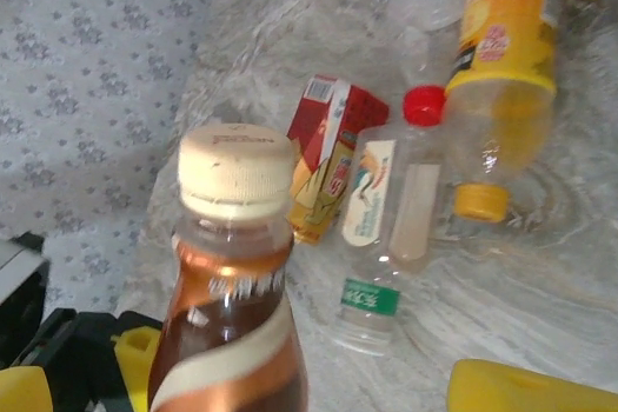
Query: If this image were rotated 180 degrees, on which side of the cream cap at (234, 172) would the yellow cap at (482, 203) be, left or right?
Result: left
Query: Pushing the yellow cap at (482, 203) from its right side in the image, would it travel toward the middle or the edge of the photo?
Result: the middle
